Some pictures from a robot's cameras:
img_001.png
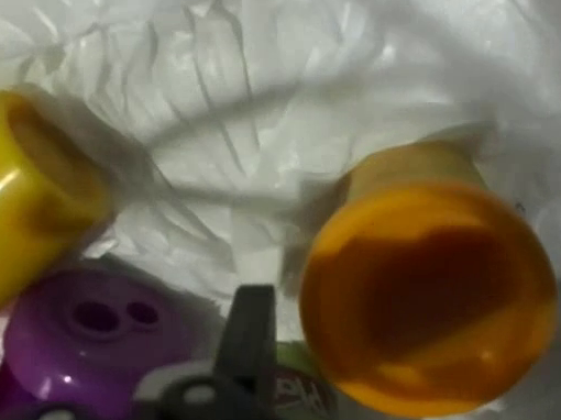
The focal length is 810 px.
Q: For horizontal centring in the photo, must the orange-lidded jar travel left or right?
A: left
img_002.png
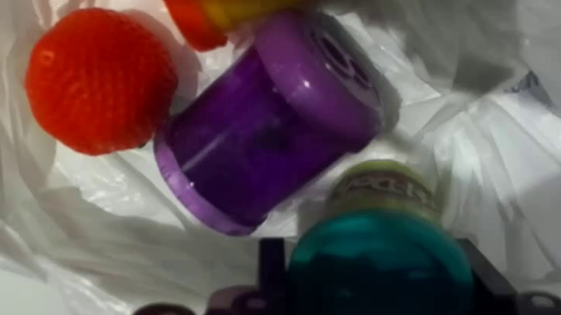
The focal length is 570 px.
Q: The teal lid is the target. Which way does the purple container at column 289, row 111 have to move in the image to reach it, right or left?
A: right
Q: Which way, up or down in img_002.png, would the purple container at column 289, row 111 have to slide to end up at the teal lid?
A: down
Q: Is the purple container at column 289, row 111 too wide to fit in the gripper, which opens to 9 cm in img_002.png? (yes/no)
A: no
